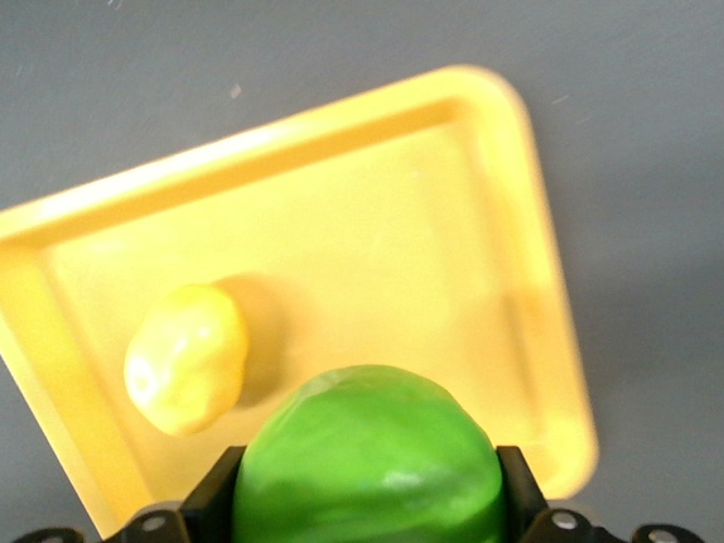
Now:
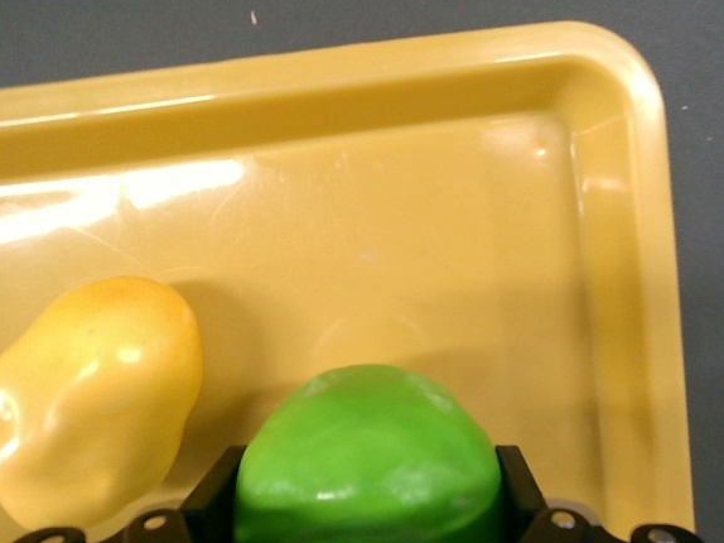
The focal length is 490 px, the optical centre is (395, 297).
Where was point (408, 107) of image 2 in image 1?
[353, 144]
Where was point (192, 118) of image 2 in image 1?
[213, 177]
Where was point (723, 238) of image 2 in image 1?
[606, 199]
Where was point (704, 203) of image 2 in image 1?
[588, 176]
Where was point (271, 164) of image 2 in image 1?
[270, 193]
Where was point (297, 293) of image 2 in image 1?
[301, 277]
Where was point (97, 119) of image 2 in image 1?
[157, 189]
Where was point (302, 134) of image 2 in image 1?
[286, 171]
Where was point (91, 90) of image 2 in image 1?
[150, 173]
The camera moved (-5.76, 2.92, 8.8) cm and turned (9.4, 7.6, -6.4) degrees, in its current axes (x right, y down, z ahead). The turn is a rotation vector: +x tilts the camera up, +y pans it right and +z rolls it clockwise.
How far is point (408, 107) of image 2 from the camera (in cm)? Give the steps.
Same point in image 1: (353, 144)
Lens distortion: small
Corrected for the turn = (353, 144) rotated by (-9.4, -7.6, 6.4) degrees = (302, 219)
Parallax in y = 219 − 107 = 112 px
Pixels from centre = 219 − 297 = -78 px
Depth = (focal length × move down − pixels from centre × move ahead) ÷ parallax = (490 × 2.92 − (-78) × 8.8) ÷ 112 = (1430.8 − (-686.4)) ÷ 112 = 2117.2 ÷ 112 = 18.9 cm
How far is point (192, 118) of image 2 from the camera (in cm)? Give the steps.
Same point in image 1: (213, 177)
Lens distortion: small
Corrected for the turn = (213, 177) rotated by (-9.4, -7.6, 6.4) degrees = (153, 232)
Parallax in y = 232 − 118 = 114 px
Pixels from centre = 232 − 297 = -65 px
Depth = (focal length × move down − pixels from centre × move ahead) ÷ parallax = (490 × 2.92 − (-65) × 8.8) ÷ 114 = (1430.8 − (-572)) ÷ 114 = 2002.8 ÷ 114 = 17.6 cm
